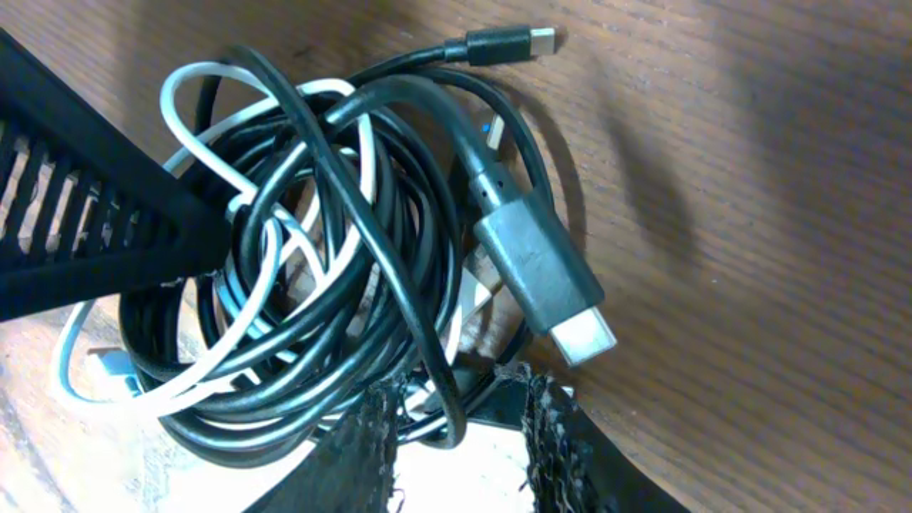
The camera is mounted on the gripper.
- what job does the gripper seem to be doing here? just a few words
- picking up or untangling cables
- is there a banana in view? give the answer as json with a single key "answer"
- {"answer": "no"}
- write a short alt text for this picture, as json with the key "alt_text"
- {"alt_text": "a tangle of black and white cables on a dark wooden surface, with gripper parts at the edges"}
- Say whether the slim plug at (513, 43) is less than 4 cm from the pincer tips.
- No.
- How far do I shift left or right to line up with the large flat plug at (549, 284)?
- Right: 2.2 cm.
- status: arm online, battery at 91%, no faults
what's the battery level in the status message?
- the battery is at 91%.
